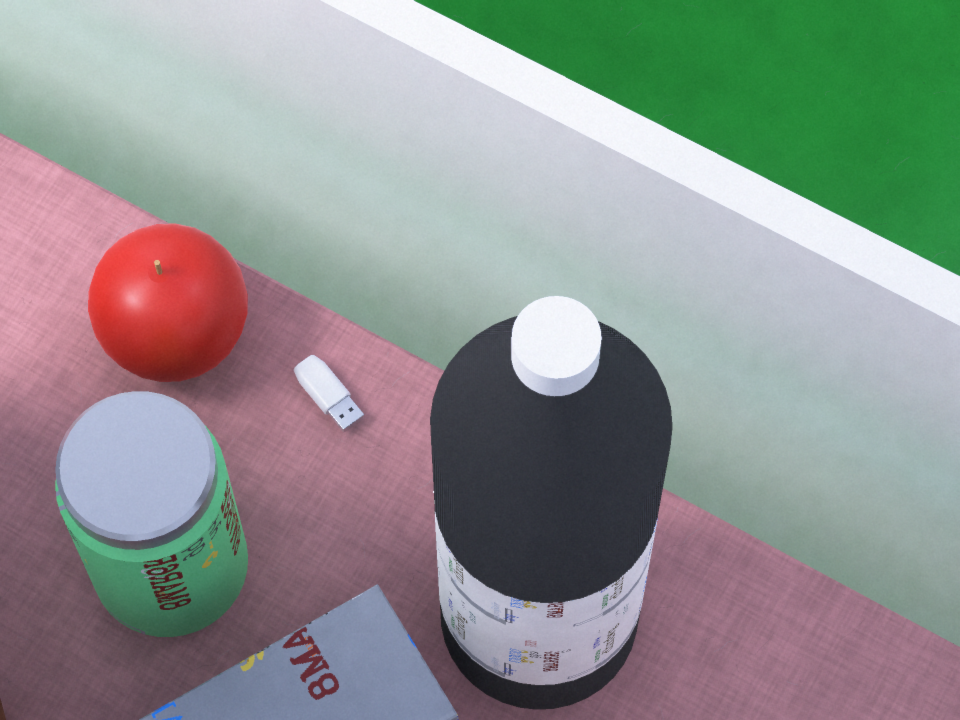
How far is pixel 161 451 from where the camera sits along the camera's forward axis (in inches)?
41.30

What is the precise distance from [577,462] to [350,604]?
0.701 ft

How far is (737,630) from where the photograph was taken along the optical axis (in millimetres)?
1156

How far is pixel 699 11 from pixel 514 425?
1.356 meters

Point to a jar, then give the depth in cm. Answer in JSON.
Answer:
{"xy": [152, 513], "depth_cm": 103.9}

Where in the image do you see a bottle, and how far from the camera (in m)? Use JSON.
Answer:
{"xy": [546, 501], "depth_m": 0.917}

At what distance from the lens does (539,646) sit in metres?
1.052

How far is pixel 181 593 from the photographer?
3.604 ft

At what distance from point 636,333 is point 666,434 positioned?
1.042 ft

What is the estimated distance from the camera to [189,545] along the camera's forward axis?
3.461ft

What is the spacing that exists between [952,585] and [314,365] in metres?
0.352

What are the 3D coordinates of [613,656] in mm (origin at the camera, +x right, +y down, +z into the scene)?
(57, 126, 1110)

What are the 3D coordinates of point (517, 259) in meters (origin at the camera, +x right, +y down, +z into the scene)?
(0.018, -0.048, 1.254)

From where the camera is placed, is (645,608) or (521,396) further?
(645,608)

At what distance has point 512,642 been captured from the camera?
1.054m

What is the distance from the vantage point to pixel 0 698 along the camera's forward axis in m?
1.144

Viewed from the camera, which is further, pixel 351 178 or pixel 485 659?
pixel 351 178

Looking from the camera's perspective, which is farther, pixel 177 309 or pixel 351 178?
pixel 351 178

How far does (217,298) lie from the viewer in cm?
115.6
